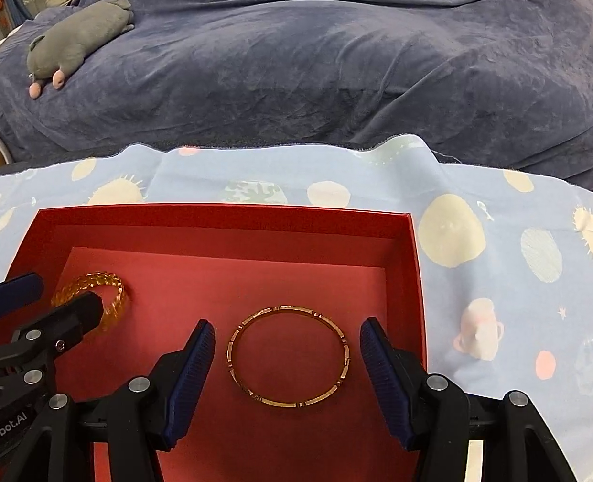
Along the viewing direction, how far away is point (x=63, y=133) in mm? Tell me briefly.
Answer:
650 mm from the camera.
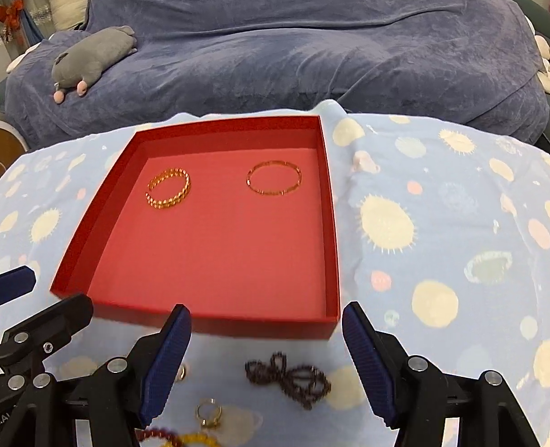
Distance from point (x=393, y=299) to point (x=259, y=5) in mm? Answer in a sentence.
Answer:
It comes to 1187 mm.
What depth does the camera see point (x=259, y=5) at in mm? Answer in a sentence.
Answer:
I'd estimate 894 mm.
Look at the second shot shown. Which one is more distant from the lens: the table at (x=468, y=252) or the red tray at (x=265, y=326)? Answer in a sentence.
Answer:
I'd go with the table.
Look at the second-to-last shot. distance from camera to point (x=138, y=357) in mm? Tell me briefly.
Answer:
Maybe 144 mm.
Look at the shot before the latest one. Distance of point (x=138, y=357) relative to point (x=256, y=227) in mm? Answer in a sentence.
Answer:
It's about 102 mm.
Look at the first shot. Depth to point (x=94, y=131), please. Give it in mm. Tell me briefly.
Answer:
655 mm from the camera.
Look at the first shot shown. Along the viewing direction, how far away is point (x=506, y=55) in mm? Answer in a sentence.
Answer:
That's 476 mm.
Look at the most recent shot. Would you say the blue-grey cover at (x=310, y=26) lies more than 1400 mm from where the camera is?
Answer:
no
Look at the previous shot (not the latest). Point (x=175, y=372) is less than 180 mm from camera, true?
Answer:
yes
